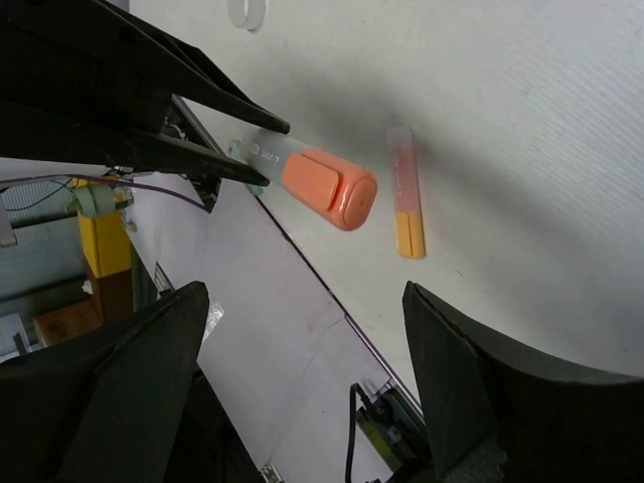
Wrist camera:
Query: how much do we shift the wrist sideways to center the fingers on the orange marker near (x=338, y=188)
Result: It comes to 1.2 cm to the right.
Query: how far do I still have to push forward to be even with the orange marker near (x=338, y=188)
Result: 2.2 cm in the pointing direction.
